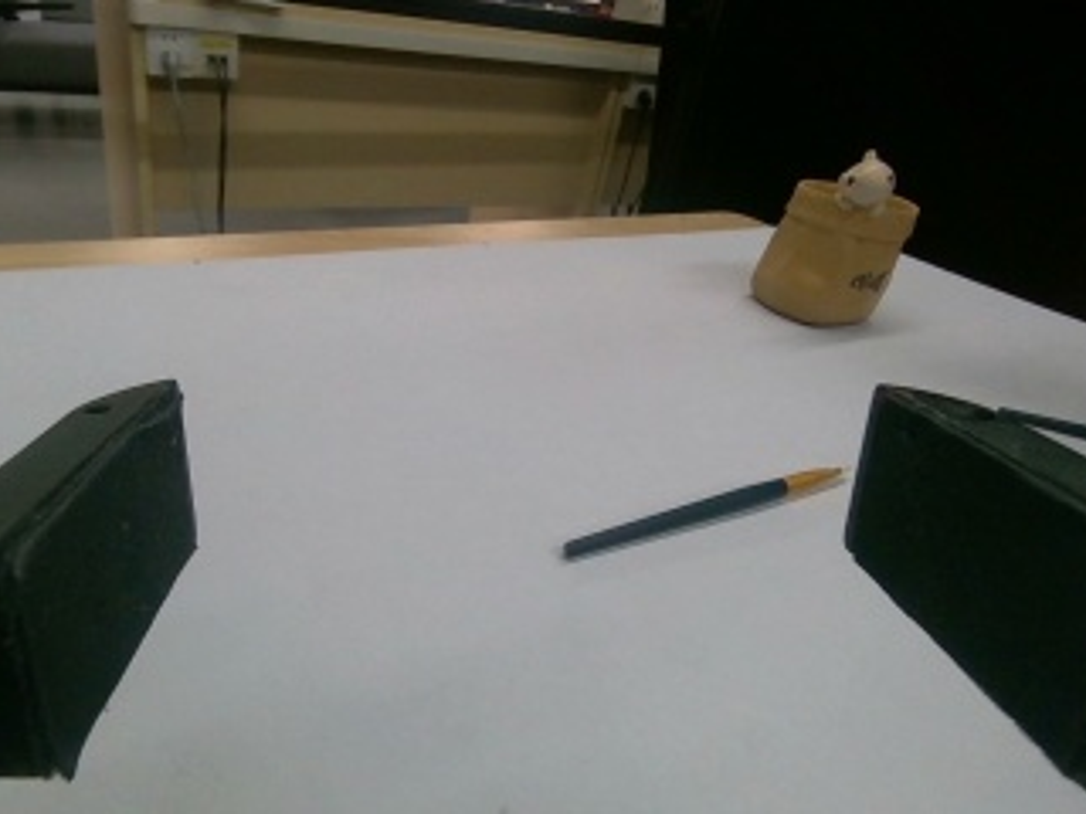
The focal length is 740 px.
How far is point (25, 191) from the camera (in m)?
2.494
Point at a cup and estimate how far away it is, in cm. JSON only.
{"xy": [833, 256], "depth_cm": 44.8}
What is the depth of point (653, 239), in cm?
59.0
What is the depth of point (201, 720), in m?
0.178
